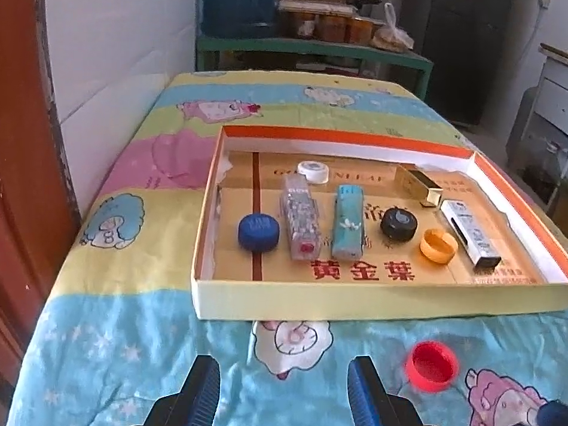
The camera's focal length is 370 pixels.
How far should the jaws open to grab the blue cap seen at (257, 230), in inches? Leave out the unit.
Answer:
1.2
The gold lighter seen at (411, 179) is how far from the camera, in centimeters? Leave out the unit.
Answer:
33.8
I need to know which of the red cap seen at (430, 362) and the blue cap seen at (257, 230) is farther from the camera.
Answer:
blue cap
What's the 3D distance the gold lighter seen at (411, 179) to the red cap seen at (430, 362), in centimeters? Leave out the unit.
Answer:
19.9
